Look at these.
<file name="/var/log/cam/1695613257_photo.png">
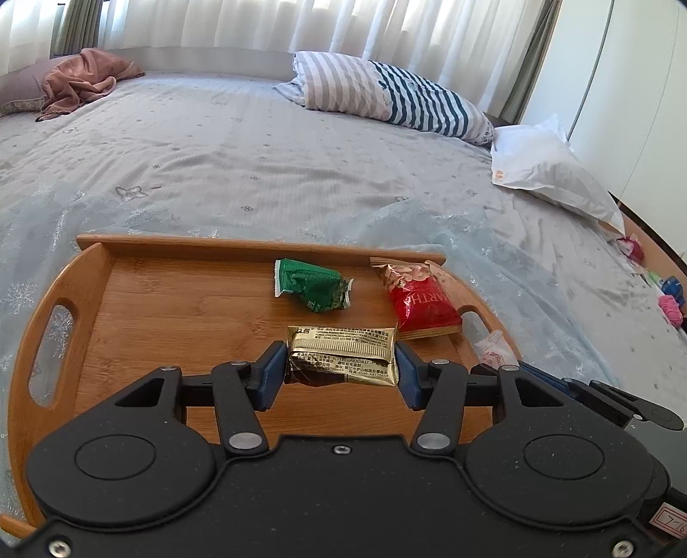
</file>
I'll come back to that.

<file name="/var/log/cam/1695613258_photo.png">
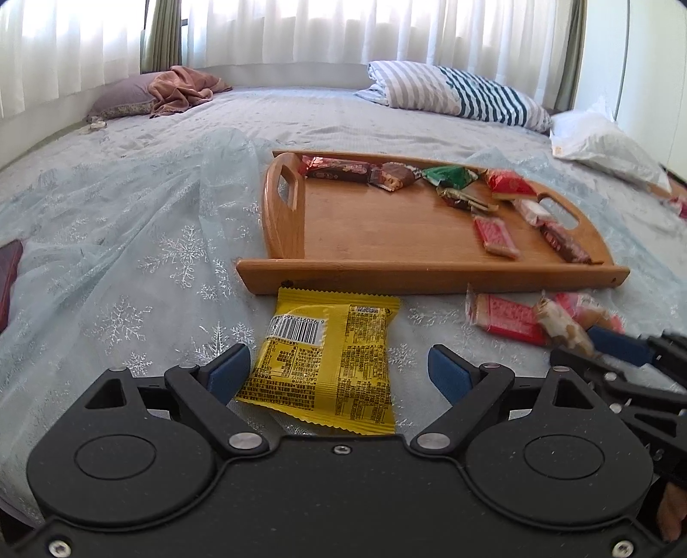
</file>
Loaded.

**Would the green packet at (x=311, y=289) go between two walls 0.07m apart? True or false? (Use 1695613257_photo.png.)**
True.

